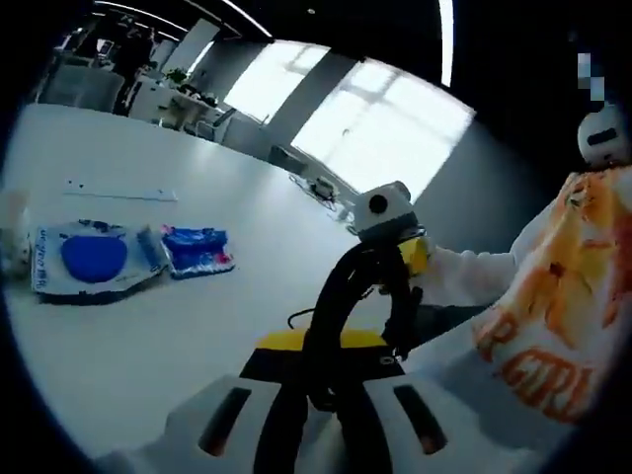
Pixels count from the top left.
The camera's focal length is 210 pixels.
(1) I wonder if the surface at [269, 120] is further away from the camera than the surface at [456, 231].
Solution: yep
(2) i need the depth for the surface at [162, 290]
Solution: 0.21 meters
(3) Let me know how far beyond the surface at [297, 256] the surface at [440, 222] sits along the viewing direction.
Solution: 1.38 meters
(4) What's the depth to the surface at [192, 127]?
Solution: 2.15 meters
(5) Report the depth value at the surface at [244, 105].
Solution: 3.06 meters
